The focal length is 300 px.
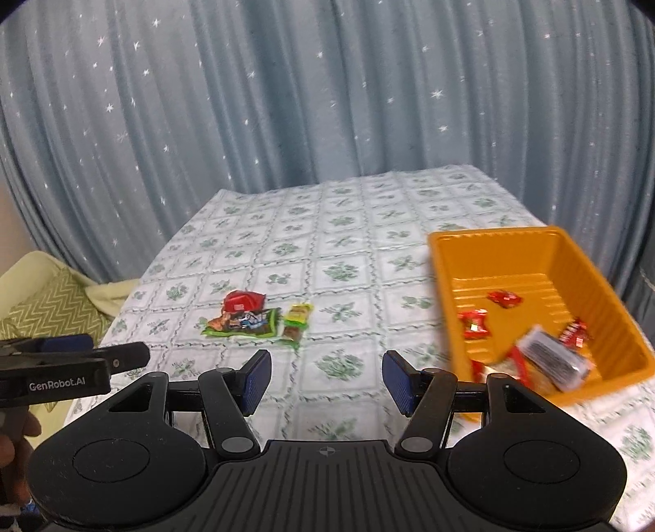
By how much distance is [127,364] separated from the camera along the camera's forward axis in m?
0.175

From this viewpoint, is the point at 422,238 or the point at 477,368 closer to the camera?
the point at 477,368

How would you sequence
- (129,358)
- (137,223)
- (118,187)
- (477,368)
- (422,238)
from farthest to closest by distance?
(137,223), (118,187), (422,238), (477,368), (129,358)

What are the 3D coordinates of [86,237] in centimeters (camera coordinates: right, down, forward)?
(-103.8, -20.0, 102.4)

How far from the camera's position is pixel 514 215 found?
1.606 feet

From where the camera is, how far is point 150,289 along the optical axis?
1.766ft

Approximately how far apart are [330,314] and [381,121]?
2.104 ft

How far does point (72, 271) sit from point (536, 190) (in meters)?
1.825

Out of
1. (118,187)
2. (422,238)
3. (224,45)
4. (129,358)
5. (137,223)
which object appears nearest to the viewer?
(129,358)

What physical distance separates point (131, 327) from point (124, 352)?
0.347m

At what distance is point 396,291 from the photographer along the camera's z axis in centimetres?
41.0

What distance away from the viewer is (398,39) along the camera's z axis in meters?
0.627

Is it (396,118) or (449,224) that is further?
(396,118)

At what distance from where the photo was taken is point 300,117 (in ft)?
2.561

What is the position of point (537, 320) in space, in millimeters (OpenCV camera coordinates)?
(260, 45, 311)

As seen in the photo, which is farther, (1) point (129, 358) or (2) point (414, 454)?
(1) point (129, 358)

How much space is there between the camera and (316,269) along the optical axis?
48.4 centimetres

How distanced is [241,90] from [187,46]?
23.3 cm

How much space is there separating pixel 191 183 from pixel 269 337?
73.1 cm

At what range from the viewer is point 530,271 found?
1.219ft

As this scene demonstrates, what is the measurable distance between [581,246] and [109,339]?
1.595 m

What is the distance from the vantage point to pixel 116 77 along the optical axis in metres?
0.632

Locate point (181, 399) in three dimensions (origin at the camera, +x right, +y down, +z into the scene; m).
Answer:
(-0.044, 0.035, 0.082)
